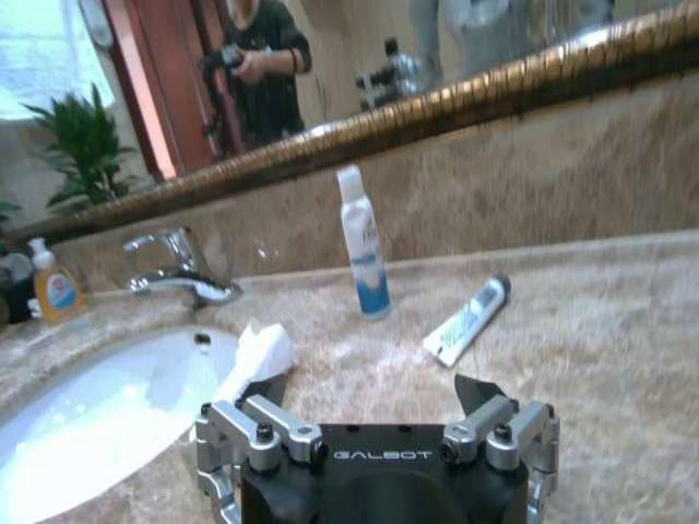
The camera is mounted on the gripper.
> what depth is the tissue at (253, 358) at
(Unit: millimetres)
352
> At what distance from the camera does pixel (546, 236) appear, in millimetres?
449
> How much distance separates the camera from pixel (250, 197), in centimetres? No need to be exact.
65
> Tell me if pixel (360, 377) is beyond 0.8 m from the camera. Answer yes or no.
No
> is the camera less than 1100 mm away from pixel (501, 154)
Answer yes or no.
Yes
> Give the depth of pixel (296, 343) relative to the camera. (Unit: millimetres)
446
